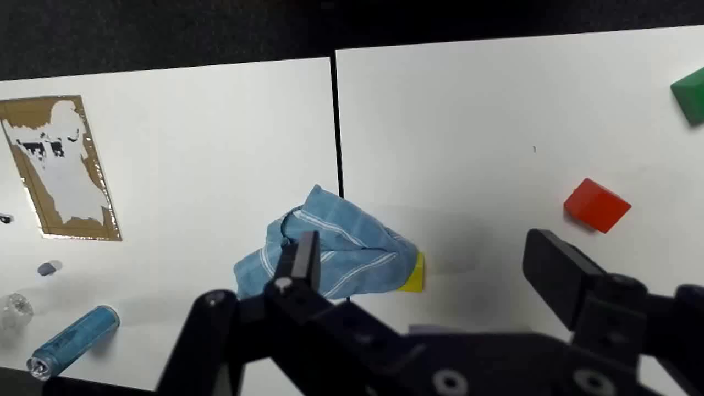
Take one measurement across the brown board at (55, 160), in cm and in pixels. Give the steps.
Physical size ≈ 29.0 cm
Edge pixels: (36, 97), (79, 238)
Size in pixels = √((79 − 36)² + (238 − 97)²) = 147 px
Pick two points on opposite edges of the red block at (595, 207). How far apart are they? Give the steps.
Physical size ≈ 5.2 cm
Edge pixels: (585, 223), (607, 190)
Size in pixels = √((607 − 585)² + (223 − 190)²) = 40 px
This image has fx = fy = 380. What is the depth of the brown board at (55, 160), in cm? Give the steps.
Distance from the camera = focal length × physical size ÷ size in pixels = 380 × 29.0 ÷ 147 = 75.0 cm
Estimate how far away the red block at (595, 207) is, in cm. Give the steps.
Distance from the camera = focal length × physical size ÷ size in pixels = 380 × 5.2 ÷ 40 = 49.4 cm
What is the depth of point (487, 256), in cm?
61.6
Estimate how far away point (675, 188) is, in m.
0.523
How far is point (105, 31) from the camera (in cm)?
147.3
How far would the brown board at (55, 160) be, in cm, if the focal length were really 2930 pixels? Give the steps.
Distance from the camera = focal length × physical size ÷ size in pixels = 2930 × 29.0 ÷ 147 = 578.0 cm
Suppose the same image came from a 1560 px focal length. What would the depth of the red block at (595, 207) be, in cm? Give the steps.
Distance from the camera = focal length × physical size ÷ size in pixels = 1560 × 5.2 ÷ 40 = 202.8 cm
